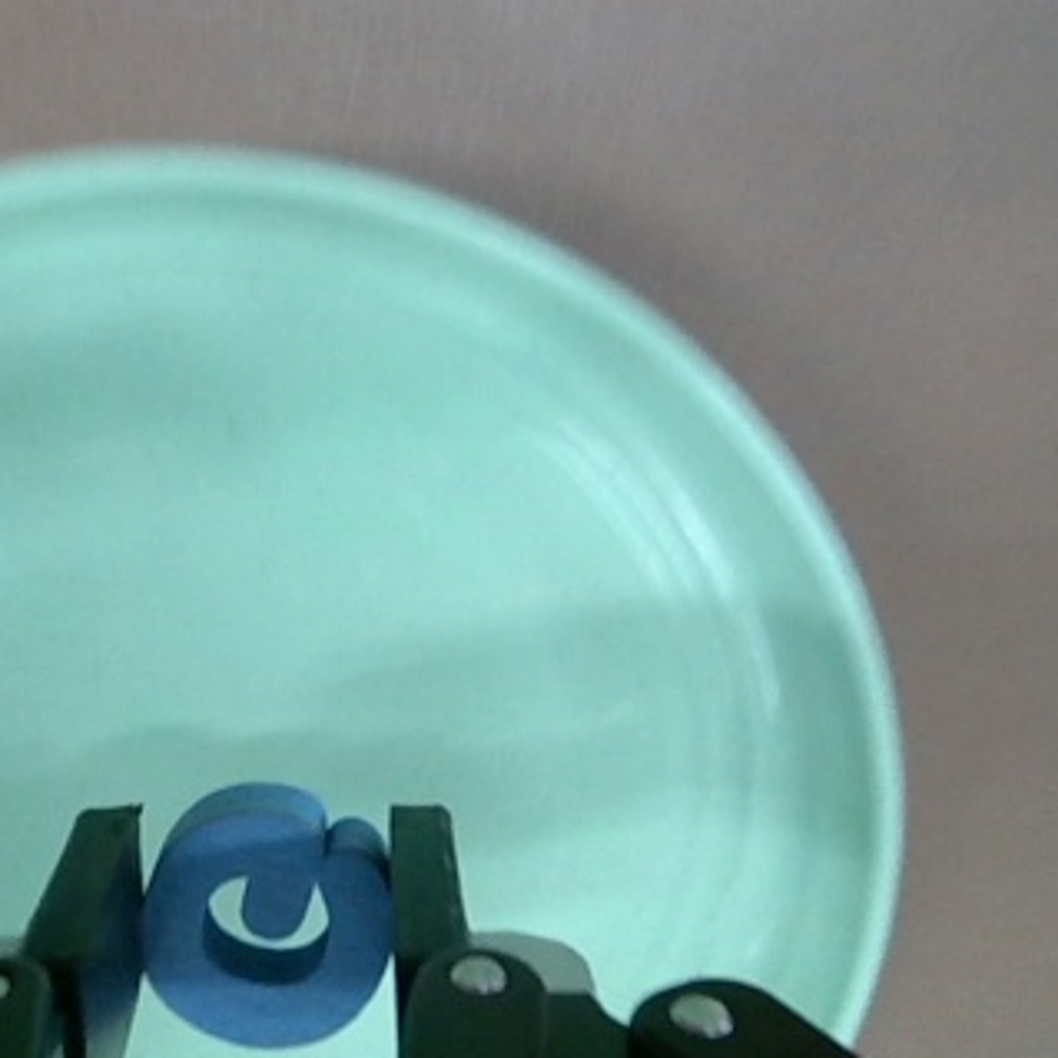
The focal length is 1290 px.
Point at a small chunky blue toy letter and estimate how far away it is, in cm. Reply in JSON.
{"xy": [260, 913], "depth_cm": 15.2}
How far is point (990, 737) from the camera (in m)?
0.204
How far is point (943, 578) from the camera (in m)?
0.198
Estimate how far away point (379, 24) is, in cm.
17.6
